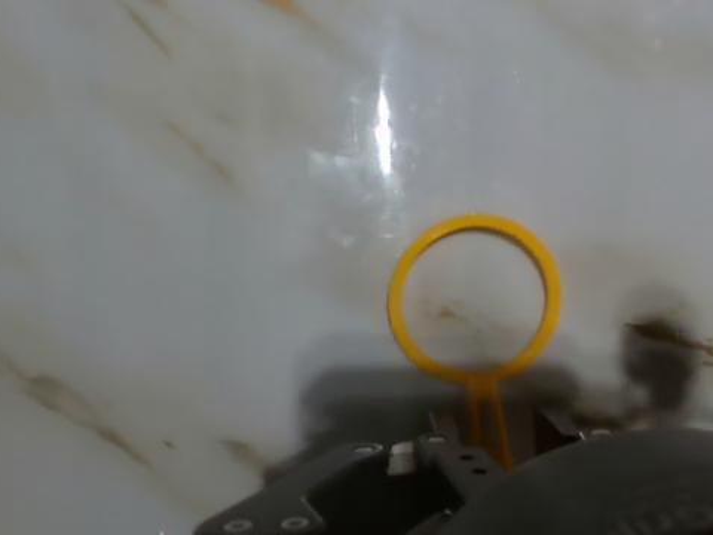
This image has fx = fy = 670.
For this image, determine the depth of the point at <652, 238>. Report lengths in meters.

0.233 meters.

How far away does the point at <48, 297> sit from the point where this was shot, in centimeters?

23.4 centimeters.

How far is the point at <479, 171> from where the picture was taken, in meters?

0.233 meters.

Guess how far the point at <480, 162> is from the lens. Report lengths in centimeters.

23.3 centimeters.

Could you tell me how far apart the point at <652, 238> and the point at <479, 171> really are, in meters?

0.066 meters.

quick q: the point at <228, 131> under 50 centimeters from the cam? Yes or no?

Yes.

